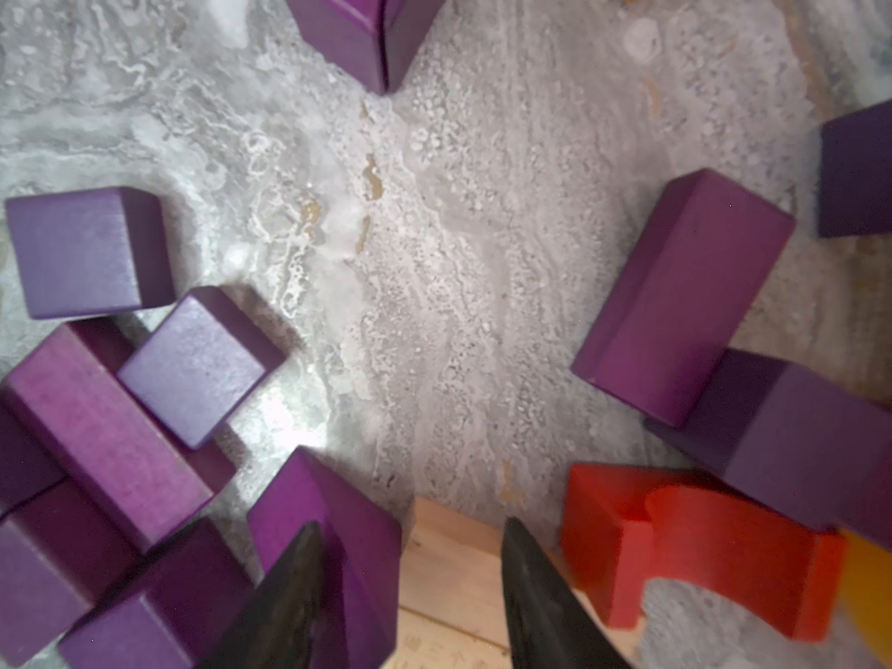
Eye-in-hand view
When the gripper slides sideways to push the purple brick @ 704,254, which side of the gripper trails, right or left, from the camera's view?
Left
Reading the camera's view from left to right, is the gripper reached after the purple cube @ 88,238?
Yes
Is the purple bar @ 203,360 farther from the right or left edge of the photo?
Right
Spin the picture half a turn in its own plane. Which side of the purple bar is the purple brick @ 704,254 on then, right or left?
Left
